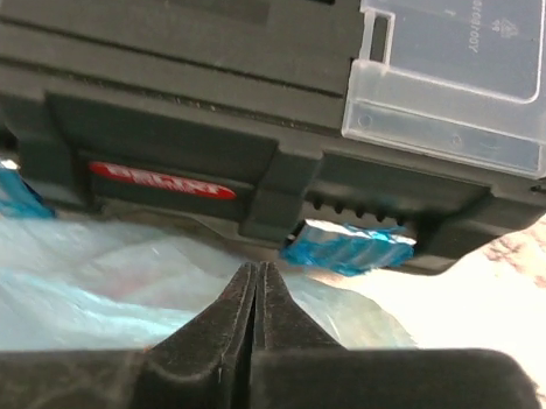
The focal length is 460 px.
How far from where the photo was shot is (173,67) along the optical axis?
194 mm

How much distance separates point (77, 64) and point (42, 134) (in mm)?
39

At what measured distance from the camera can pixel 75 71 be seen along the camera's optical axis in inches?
7.40

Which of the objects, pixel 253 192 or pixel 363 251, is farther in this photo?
pixel 363 251

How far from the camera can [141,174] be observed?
24.5 cm

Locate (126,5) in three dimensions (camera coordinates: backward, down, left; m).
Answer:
(-0.194, -0.084, 0.062)

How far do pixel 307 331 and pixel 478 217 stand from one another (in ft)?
0.542

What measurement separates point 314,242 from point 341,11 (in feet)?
0.410

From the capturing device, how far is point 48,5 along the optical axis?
189 millimetres

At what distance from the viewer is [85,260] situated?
295 millimetres

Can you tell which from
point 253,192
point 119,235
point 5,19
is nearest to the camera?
point 5,19

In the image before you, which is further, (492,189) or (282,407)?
(492,189)

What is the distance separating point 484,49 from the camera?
0.218 meters

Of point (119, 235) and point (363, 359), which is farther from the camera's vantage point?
point (119, 235)

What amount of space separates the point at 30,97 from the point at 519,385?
19.9 cm

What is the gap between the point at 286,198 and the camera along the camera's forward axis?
0.764 feet

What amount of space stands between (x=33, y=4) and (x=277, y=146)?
0.379 feet

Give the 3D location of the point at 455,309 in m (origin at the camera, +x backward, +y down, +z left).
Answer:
(-0.411, 0.095, -0.166)

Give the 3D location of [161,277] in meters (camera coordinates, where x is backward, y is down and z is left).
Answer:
(-0.292, 0.047, 0.071)

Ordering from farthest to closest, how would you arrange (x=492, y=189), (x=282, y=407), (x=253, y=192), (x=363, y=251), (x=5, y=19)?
(x=363, y=251) → (x=253, y=192) → (x=492, y=189) → (x=5, y=19) → (x=282, y=407)

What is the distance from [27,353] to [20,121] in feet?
0.632

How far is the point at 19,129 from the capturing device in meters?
0.205

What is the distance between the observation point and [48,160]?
0.222 meters
